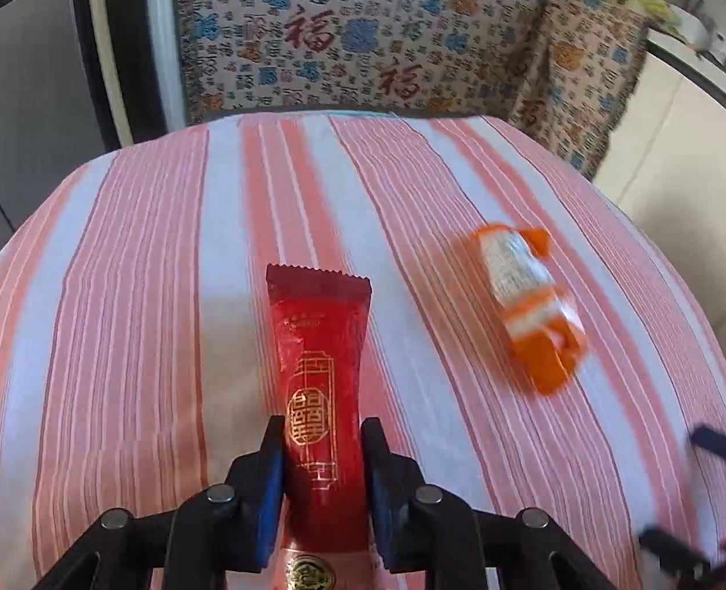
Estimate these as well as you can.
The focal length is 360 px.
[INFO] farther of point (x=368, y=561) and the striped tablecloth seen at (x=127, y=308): The striped tablecloth seen at (x=127, y=308).
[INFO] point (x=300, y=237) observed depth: 20.4 cm.
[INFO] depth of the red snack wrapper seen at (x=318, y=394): 10.9 cm.
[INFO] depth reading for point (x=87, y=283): 15.9 cm.
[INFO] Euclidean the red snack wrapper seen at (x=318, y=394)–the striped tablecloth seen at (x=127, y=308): 12.0 cm.
